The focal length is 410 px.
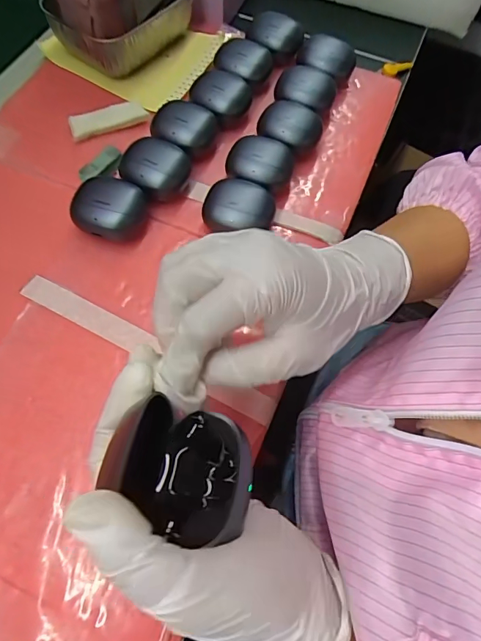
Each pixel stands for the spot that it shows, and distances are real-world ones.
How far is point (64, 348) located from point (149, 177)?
0.495 ft

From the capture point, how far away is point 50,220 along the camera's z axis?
0.346 metres

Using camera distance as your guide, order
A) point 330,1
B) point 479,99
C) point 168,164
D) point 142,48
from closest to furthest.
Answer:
point 168,164 → point 142,48 → point 330,1 → point 479,99

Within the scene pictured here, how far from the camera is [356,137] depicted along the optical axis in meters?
0.399

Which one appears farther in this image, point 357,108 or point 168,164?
point 357,108

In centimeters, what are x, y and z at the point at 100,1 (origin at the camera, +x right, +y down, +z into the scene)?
(-12.0, -27.3, 35.4)

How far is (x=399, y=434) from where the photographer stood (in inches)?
7.90

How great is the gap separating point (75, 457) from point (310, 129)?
12.88 inches

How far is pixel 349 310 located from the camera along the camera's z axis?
210mm

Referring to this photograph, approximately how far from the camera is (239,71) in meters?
0.391

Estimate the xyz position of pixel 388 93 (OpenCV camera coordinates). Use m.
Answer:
(0.156, -0.239, 0.434)

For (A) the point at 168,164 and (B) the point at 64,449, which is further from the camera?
(A) the point at 168,164

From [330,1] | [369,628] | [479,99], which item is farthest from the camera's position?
[479,99]

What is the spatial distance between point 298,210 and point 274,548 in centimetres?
26.8

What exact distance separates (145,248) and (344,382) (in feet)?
0.623

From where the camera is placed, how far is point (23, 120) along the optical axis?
380 millimetres

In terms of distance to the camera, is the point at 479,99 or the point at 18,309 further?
the point at 479,99

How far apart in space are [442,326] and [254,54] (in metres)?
0.331

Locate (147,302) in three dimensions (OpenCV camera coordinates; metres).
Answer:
(-0.072, -0.014, 0.316)

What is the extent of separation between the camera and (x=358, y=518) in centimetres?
19.0

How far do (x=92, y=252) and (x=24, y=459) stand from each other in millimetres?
160

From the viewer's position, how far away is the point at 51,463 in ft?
0.886

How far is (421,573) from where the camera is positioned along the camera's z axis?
0.158 m
